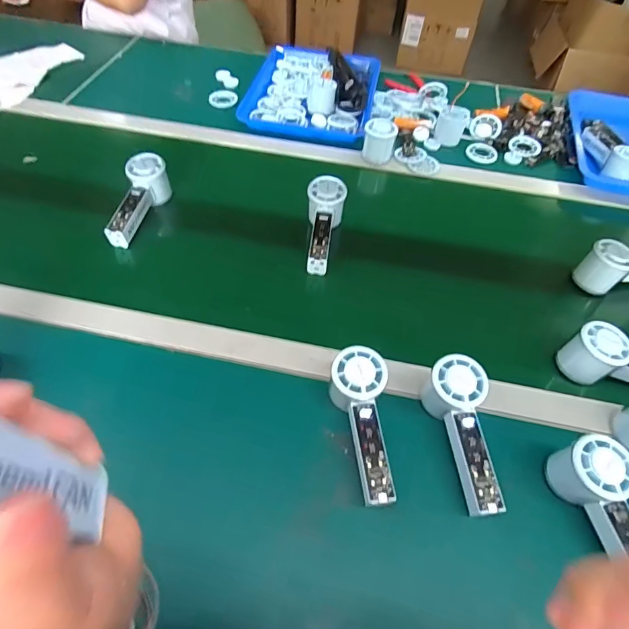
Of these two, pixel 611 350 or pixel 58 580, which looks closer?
pixel 58 580

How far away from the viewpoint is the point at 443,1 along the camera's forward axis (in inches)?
91.08

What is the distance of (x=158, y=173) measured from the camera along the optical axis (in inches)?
25.07

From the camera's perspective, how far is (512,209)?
0.801 meters

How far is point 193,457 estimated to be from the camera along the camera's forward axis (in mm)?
430

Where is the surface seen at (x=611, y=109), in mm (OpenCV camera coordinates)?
(619, -428, 880)

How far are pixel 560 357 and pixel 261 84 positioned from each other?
0.789 meters

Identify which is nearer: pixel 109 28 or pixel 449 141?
pixel 449 141

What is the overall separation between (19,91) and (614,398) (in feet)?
3.882

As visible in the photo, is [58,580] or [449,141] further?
[449,141]

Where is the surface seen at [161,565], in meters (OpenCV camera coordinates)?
(-0.136, 0.224, 0.377)

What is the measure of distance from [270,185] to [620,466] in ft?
2.221

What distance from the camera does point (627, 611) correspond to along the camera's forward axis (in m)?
0.132

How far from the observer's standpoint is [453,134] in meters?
0.811

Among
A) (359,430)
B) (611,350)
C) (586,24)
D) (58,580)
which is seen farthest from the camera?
(586,24)

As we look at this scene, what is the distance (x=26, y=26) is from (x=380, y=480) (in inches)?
57.30

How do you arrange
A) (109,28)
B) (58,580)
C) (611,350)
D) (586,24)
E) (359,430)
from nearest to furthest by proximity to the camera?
(58,580) → (359,430) → (611,350) → (109,28) → (586,24)

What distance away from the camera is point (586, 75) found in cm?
223.3

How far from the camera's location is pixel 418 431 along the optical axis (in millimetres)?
466

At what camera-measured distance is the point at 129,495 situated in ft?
1.319

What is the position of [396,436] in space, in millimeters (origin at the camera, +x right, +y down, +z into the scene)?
(90, 134, 465)

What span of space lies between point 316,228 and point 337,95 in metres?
0.409

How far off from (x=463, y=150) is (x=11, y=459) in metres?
0.851
